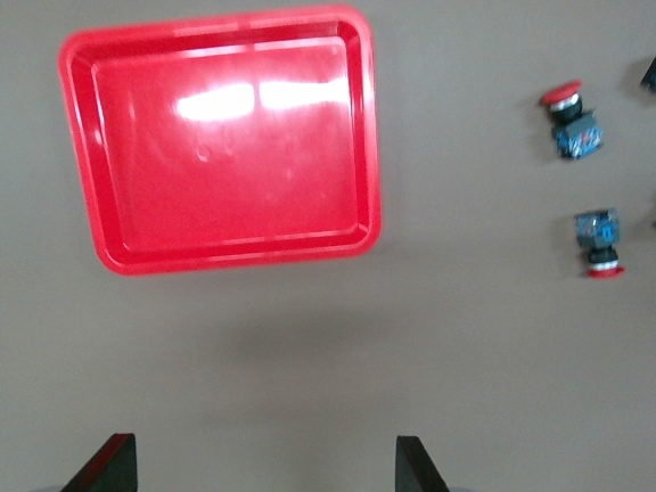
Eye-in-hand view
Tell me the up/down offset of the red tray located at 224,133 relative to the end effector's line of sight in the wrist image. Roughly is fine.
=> About 197 mm up.
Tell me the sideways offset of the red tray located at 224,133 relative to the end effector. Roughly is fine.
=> Estimate: 70 mm to the left.
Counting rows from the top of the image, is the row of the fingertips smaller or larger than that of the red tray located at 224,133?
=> The row number is larger for the fingertips.
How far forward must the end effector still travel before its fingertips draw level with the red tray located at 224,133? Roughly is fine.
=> Estimated 357 mm.
